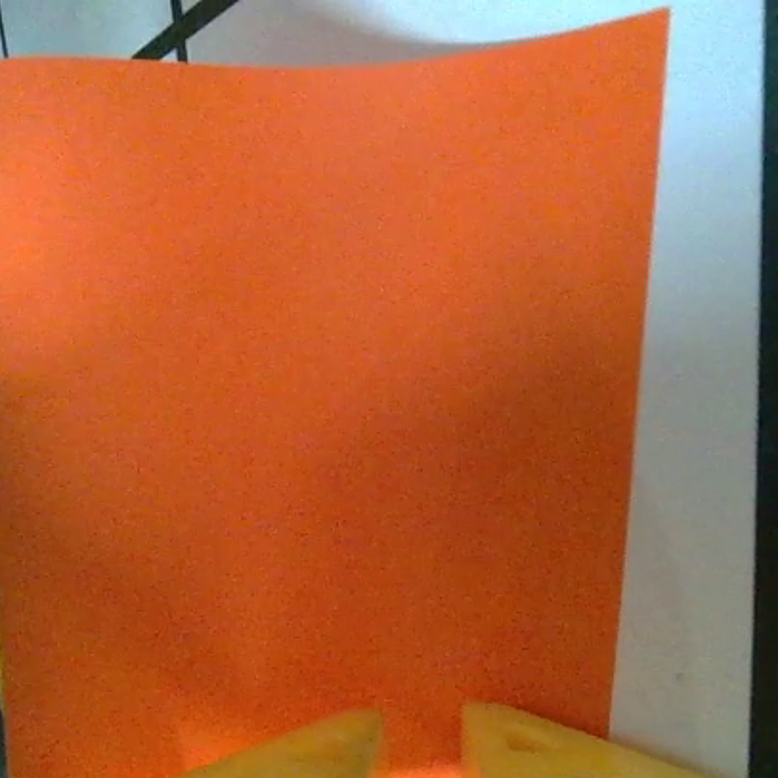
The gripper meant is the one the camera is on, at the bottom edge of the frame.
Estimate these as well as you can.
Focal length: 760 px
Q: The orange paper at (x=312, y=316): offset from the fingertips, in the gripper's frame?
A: 1.4 cm to the left; 4.7 cm up; 2.6 cm forward
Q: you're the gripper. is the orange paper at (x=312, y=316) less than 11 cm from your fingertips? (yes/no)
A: Yes
